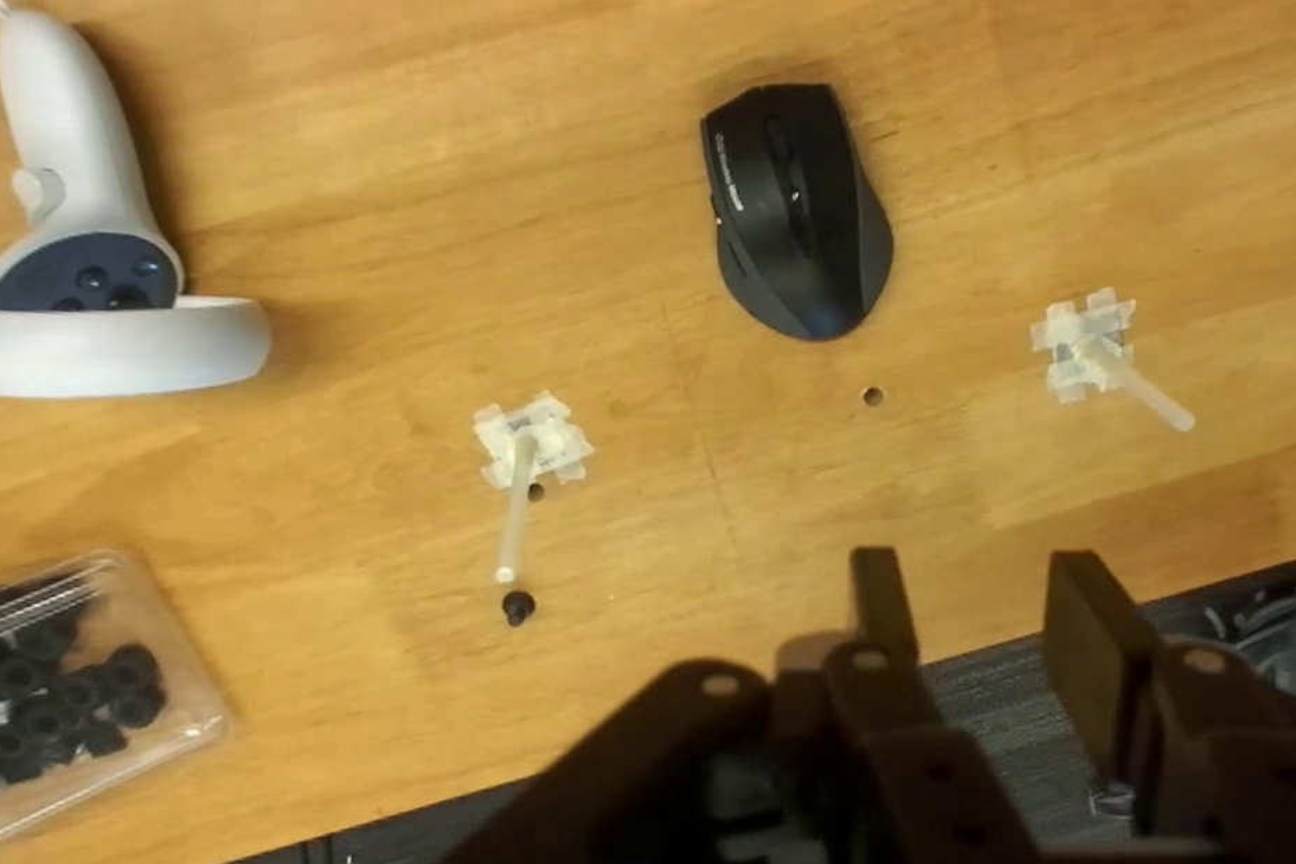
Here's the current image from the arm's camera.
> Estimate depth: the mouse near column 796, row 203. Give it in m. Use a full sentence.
From the lens, the mouse near column 796, row 203 is about 0.387 m away.
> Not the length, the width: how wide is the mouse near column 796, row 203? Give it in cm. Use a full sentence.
The mouse near column 796, row 203 is roughly 6.4 cm across.
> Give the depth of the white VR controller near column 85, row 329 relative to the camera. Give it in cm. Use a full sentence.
Measured from the camera, the white VR controller near column 85, row 329 is 32.9 cm away.
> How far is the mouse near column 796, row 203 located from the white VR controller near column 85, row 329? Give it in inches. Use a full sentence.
Between the mouse near column 796, row 203 and the white VR controller near column 85, row 329, the distance is 9.6 in.
